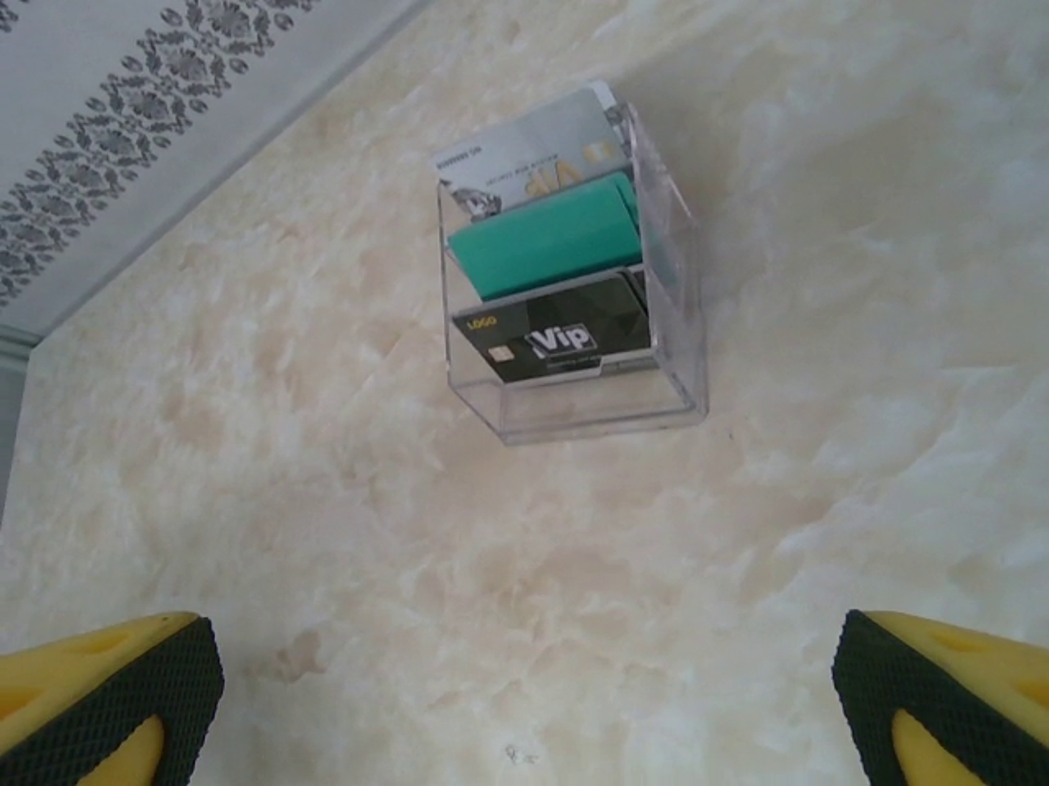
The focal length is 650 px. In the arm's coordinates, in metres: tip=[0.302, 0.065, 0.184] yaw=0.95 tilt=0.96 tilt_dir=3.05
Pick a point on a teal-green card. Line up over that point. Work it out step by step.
Teal-green card: pixel (574, 233)
Spot straight below the gripper: (814, 630)
Offset right in the image ≈ -0.059 m
Offset up in the image ≈ 0.155 m
Image right, in the arm's axes = (cos(yaw), sin(yaw)) = (cos(0.95), sin(0.95)) = (0.582, 0.813)
Image up, in the arm's axes = (-sin(yaw), cos(yaw)) = (-0.813, 0.582)
Move = offset right × image right + offset up × image up = -0.059 × (0.582, 0.813) + 0.155 × (-0.813, 0.582) = (-0.160, 0.042) m
Target = tip + move = (0.302, 0.065) + (-0.160, 0.042) = (0.142, 0.107) m
Length of the move = √((-0.160)² + 0.042²) = 0.165 m
Lined up before moving (within 0.02 m)? 0.165 ≥ 0.02, so no
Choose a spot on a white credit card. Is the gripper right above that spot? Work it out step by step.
White credit card: pixel (566, 143)
Spot straight below the gripper: (814, 630)
Offset right in the image ≈ -0.055 m
Offset up in the image ≈ 0.192 m
Image right, in the arm's axes = (cos(yaw), sin(yaw)) = (cos(0.95), sin(0.95)) = (0.582, 0.813)
Image up, in the arm's axes = (-sin(yaw), cos(yaw)) = (-0.813, 0.582)
Move = offset right × image right + offset up × image up = -0.055 × (0.582, 0.813) + 0.192 × (-0.813, 0.582) = (-0.188, 0.067) m
Target = tip + move = (0.302, 0.065) + (-0.188, 0.067) = (0.114, 0.132) m
Length of the move = √((-0.188)² + 0.067²) = 0.200 m
Lined up (within 0.02 m)? 0.200 ≥ 0.02, so no
